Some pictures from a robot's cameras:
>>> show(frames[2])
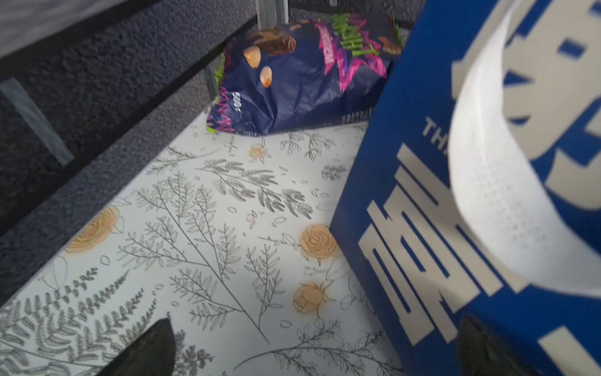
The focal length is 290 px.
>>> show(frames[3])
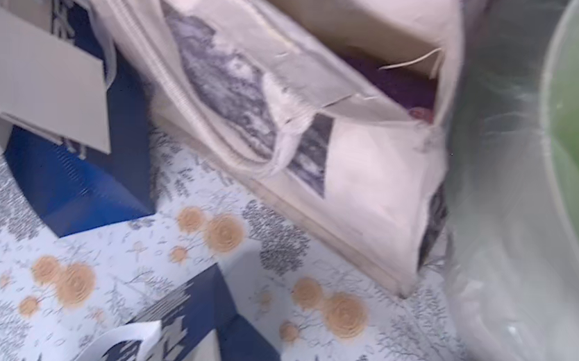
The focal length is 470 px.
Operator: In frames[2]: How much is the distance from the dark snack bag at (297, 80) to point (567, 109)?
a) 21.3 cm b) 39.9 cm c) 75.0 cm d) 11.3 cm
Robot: a
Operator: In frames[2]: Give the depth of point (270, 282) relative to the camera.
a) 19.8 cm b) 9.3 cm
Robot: a
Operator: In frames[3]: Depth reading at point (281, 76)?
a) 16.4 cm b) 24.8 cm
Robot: b
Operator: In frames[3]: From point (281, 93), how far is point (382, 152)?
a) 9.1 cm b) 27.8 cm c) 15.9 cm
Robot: a
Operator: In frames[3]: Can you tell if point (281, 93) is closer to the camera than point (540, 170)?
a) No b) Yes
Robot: a
